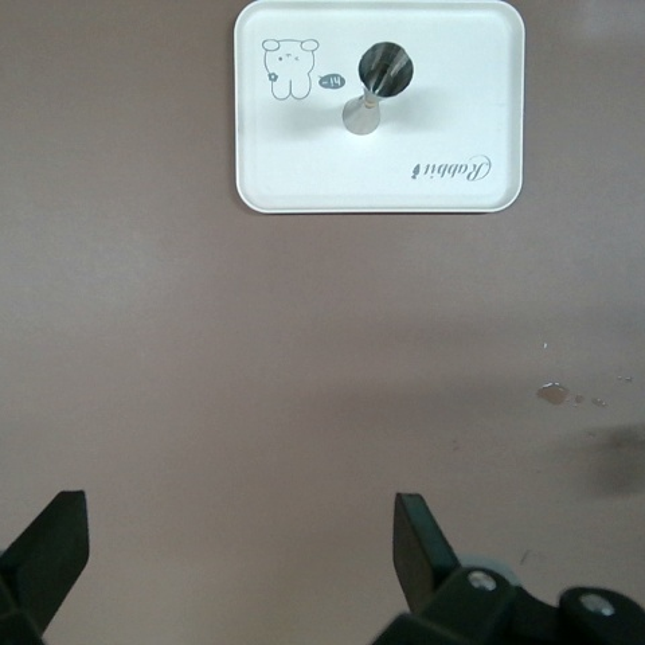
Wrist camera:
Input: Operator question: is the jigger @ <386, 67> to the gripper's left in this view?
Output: No
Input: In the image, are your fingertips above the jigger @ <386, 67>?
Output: No
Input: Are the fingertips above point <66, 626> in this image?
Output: Yes
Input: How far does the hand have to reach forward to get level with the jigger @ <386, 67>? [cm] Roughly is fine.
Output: 30 centimetres
